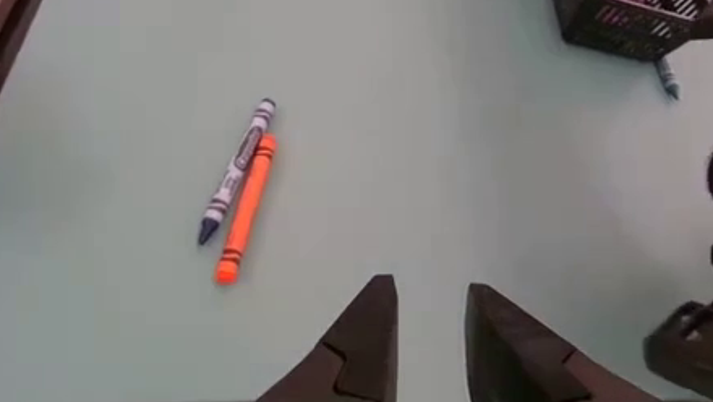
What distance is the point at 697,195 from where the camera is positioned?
34.7 centimetres

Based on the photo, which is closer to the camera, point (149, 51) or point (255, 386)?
point (255, 386)

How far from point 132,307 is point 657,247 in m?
0.295

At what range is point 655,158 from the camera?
1.166 feet

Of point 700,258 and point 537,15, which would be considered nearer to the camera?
point 700,258

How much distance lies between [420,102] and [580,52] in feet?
0.518

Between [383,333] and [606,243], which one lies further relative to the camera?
[606,243]

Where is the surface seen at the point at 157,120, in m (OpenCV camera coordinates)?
(-0.101, -0.041, 0.274)

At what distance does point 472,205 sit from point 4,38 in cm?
26.0

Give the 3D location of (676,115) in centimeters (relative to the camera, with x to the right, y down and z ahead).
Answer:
(24.5, -6.5, 38.6)

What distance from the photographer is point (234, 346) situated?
226mm

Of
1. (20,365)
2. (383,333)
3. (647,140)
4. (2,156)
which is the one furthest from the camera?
(647,140)

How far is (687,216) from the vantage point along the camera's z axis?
1.094ft

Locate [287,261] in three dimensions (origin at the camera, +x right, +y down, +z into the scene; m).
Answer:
(-0.032, 0.029, 0.251)

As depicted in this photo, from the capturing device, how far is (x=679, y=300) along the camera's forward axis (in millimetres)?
296

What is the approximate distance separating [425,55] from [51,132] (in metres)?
0.221

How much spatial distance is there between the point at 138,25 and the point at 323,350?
0.285 m

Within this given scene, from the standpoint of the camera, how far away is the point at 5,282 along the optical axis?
0.218m

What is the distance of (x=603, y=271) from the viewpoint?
29.4 cm

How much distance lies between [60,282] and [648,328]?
29.5cm

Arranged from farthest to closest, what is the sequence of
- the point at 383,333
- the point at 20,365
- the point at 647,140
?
1. the point at 647,140
2. the point at 20,365
3. the point at 383,333

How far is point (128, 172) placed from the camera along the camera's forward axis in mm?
256

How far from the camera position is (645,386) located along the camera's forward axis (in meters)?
0.262
